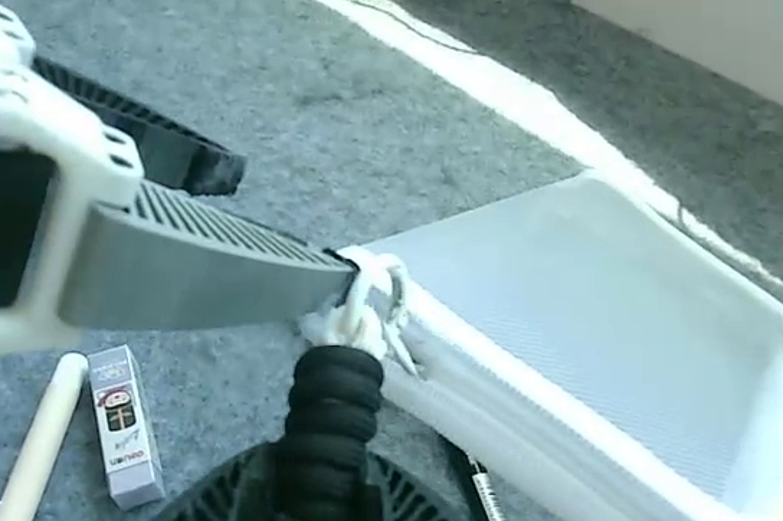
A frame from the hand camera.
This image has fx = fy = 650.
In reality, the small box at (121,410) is 17 millimeters wide.
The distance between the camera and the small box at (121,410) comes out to 235 millimeters.
